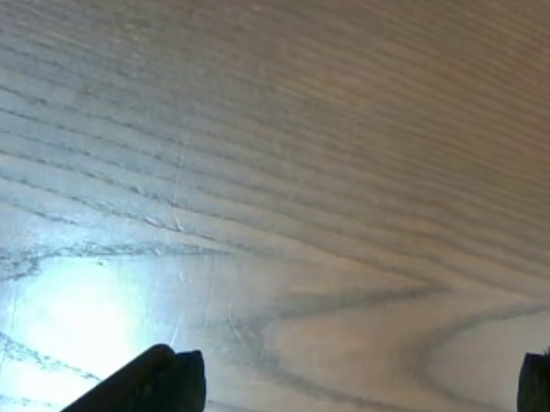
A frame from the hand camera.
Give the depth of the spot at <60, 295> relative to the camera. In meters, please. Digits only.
0.236
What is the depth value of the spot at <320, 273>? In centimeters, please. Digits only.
26.2
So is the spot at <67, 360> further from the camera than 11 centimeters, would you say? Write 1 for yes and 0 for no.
1
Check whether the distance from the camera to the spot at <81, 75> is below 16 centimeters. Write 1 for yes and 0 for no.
0
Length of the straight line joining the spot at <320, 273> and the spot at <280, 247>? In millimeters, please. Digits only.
25
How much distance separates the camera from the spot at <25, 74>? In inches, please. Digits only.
8.0
